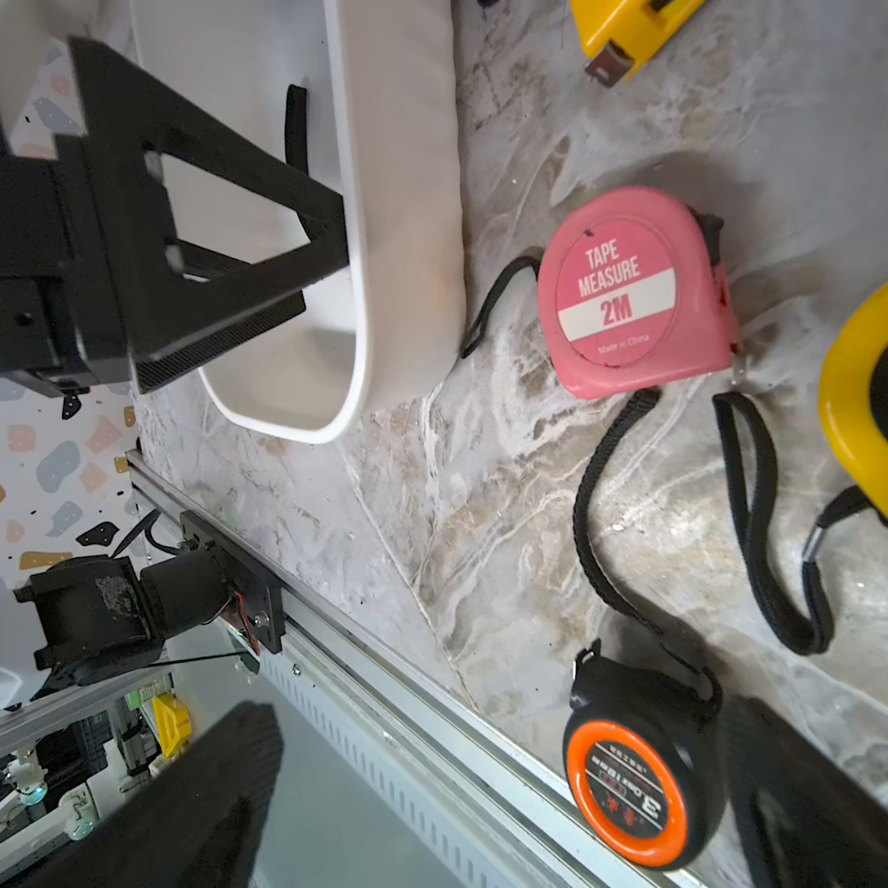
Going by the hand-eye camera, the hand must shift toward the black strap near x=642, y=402 up.
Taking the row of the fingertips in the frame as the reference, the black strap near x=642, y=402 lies above it.
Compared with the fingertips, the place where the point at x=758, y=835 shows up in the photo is lower.
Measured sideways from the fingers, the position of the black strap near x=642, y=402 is 1.8 inches to the right.
